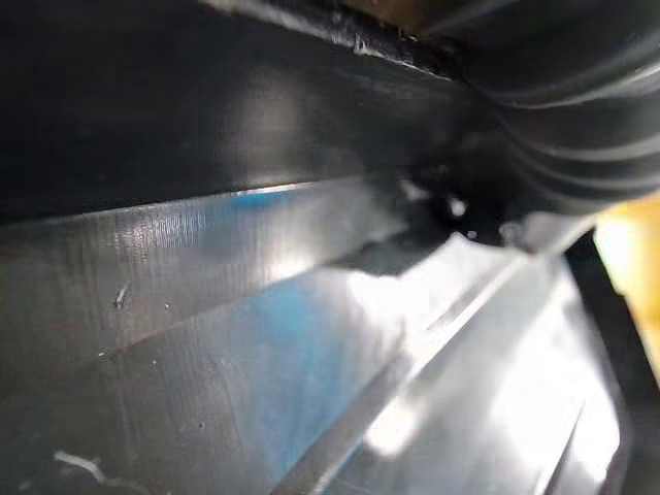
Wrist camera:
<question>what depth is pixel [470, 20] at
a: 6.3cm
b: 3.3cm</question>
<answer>a: 6.3cm</answer>
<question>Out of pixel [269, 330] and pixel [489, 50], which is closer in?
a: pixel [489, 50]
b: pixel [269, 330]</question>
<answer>a: pixel [489, 50]</answer>
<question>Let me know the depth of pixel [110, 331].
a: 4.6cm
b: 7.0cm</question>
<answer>b: 7.0cm</answer>
